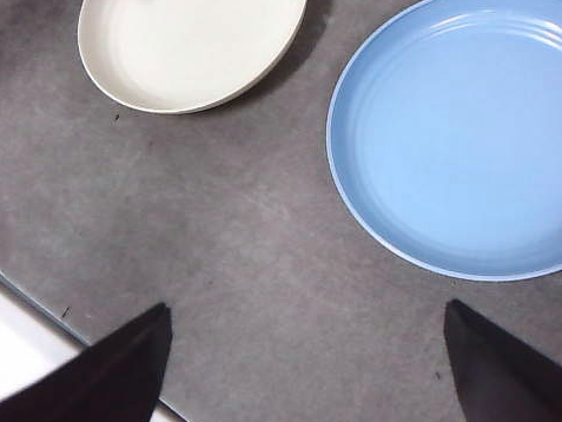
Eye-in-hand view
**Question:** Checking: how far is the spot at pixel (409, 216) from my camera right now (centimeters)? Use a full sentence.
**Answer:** The range from the camera to the spot at pixel (409, 216) is 34.0 centimeters.

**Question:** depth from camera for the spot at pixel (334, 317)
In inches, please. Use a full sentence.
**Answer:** The estimated depth of the spot at pixel (334, 317) from the camera is 13.4 inches.

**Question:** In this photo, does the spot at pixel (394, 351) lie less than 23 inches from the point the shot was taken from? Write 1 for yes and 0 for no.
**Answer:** 1

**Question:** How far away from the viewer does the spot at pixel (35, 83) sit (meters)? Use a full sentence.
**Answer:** The spot at pixel (35, 83) is at a depth of 0.482 meters.

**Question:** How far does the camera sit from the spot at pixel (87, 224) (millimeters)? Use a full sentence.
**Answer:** The distance from the camera to the spot at pixel (87, 224) is 420 millimeters.

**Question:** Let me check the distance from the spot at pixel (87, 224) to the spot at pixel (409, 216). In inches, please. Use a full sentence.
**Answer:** Taking depth into account, the spot at pixel (87, 224) and the spot at pixel (409, 216) are 9.7 inches apart.

